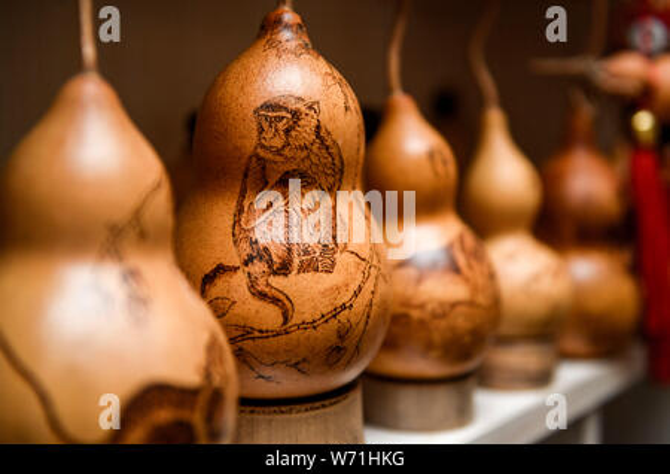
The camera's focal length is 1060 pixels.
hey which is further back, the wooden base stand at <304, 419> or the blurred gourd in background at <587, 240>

the blurred gourd in background

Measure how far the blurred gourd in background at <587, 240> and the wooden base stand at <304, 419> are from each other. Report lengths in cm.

31.3 centimetres

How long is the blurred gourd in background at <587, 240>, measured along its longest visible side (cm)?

17.5 centimetres

